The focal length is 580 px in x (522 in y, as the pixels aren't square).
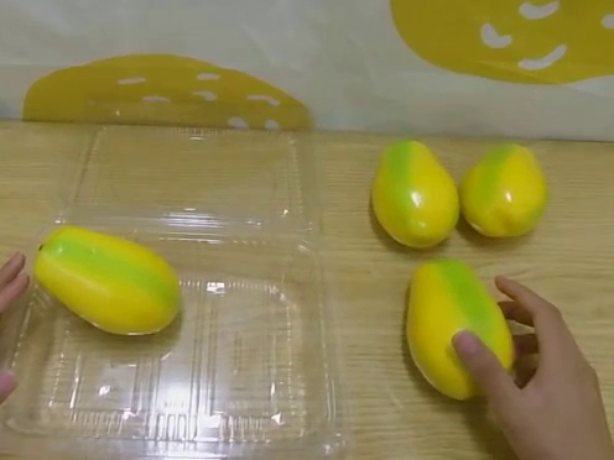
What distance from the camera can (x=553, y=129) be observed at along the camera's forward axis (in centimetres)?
60.5

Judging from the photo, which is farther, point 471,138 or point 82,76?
point 471,138

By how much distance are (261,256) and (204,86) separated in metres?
0.180

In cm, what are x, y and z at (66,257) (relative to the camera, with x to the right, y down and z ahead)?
(-16.2, 2.1, 38.3)

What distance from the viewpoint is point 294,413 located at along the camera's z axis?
438 mm

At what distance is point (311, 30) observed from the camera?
0.451 meters

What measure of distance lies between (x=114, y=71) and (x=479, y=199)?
343 millimetres

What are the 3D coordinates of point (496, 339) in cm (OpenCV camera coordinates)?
(12.1, 7.7, 41.2)

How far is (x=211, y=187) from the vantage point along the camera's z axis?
530 millimetres

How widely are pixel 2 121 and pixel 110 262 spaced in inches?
10.49

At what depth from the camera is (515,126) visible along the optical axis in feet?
1.959

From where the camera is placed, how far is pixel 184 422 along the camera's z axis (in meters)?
0.421

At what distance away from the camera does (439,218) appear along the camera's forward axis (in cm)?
49.1

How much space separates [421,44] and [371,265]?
207mm

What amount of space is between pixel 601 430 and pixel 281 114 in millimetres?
376

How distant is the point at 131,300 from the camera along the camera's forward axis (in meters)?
0.402

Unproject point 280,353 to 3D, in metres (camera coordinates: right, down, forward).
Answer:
(-0.021, 0.101, 0.455)

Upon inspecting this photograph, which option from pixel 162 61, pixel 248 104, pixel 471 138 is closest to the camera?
pixel 162 61

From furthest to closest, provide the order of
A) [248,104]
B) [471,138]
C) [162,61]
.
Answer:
[471,138], [248,104], [162,61]

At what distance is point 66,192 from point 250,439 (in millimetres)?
276

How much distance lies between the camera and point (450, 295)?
0.432 m

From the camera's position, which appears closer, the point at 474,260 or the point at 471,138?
the point at 474,260
